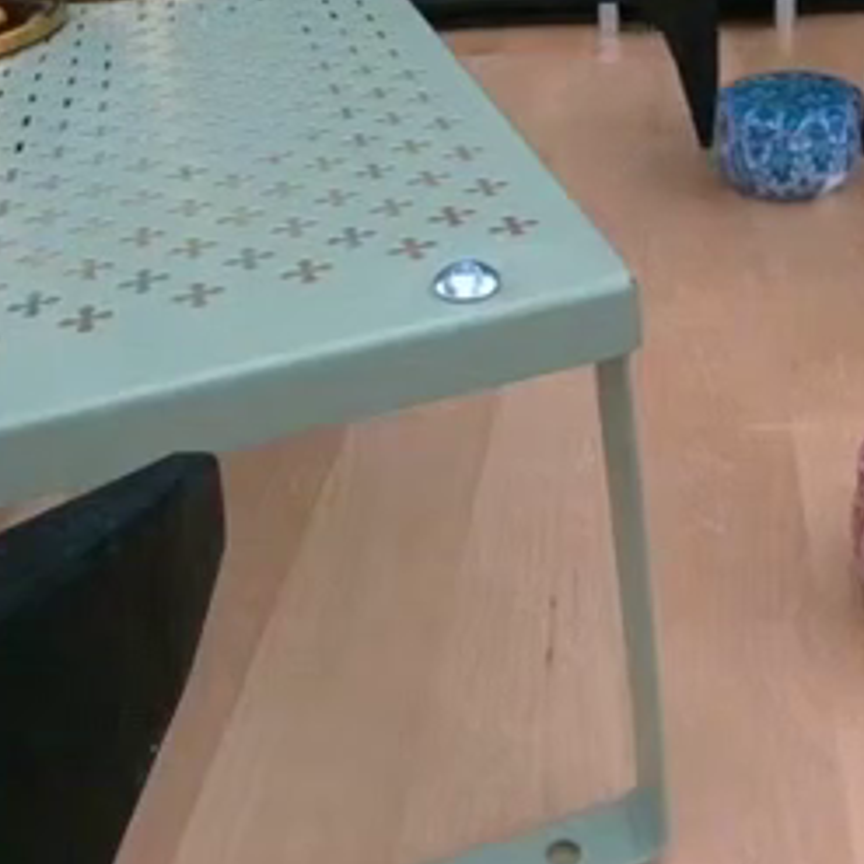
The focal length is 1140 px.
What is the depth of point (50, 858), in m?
0.08
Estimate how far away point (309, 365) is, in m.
0.15
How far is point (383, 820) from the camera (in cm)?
24.8
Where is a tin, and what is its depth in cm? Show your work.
Location: (795, 131)
Endpoints: (718, 136), (858, 136)
Span in pixels = 858 - 718 = 140 px
Real span ≈ 5.9 cm
Distance = focal length · real span / span in pixels = 1140 · 5.9 / 140 = 48.0 cm
